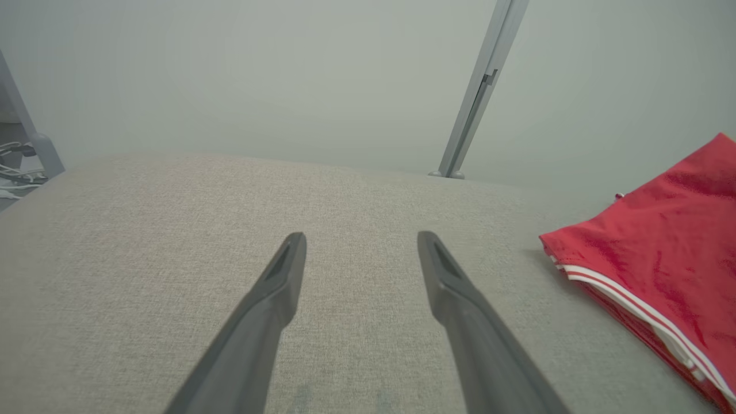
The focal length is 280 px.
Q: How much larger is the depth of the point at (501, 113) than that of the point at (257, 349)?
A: approximately 63.8 cm
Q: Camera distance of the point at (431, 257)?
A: approximately 9.0 cm
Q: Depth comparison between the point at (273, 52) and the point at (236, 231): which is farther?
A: the point at (273, 52)
